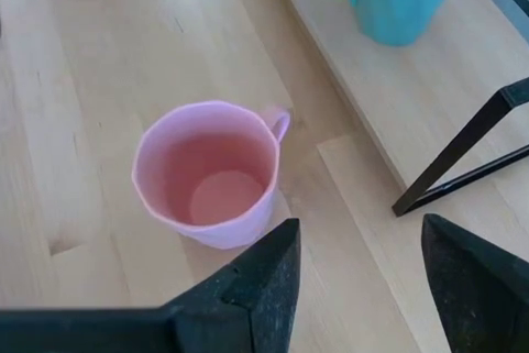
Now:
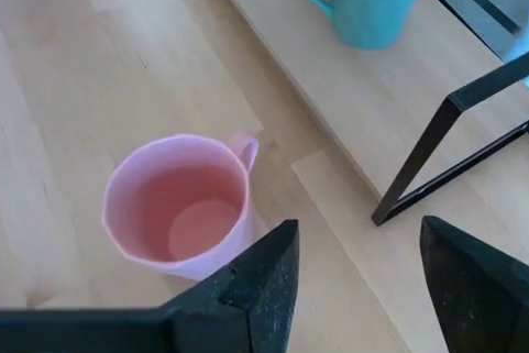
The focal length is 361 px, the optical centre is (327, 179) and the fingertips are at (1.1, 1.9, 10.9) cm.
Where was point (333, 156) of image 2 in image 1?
[359, 143]
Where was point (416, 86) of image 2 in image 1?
[454, 80]
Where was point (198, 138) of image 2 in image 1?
[231, 106]
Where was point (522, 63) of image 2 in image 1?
out of view
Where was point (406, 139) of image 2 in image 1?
[437, 134]
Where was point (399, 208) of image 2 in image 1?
[422, 201]
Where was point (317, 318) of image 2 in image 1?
[330, 304]
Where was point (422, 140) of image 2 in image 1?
[463, 133]
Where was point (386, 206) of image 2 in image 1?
[410, 197]
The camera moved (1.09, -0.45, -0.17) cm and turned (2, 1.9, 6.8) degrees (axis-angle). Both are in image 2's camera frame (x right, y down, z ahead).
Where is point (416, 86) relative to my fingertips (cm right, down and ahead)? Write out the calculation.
Same point in image 1: (454, 80)
Lens distortion: small
Without the rotation = (454, 80) rotated by (-2, -1.9, -6.8) degrees = (428, 81)
Shift in x = 428 − 416 = 12 px
Pixels from centre = 428 − 327 = 101 px
Depth = (focal length × move right − pixels from centre × move ahead) / shift = (361 × 1.09 − 101 × (-0.17)) / 12 = (393.49 − (-17.17)) / 12 = 410.66 / 12 = 34.2 cm
Right of the camera = (x − centre x) × depth / focal length = (416 − 327) × 34.2 / 361 = 8.4 cm
Down from the camera = (y − centre y) × depth / focal length = (86 − 179) × 34.2 / 361 = -8.8 cm
From the fingertips = (right, down, depth) − fingertips = (8.4, -8.8, 34.2) − (1.1, 1.9, 10.9) = (7.3, -10.7, 23.3) cm
Would closing now pinch that exact spot? no
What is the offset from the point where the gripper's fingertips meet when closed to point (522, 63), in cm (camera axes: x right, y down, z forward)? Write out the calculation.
Same point in image 1: out of view, so can't triangulate
Depth by eye ≈ 17.5 cm
Right of the camera ≈ 9.6 cm
Down from the camera ≈ -5.7 cm
From the fingertips = (right, down, depth) − fingertips = (9.6, -5.7, 17.5) − (1.1, 1.9, 10.9) = (8.5, -7.6, 6.6) cm
Would closing now pinch that exact spot? no
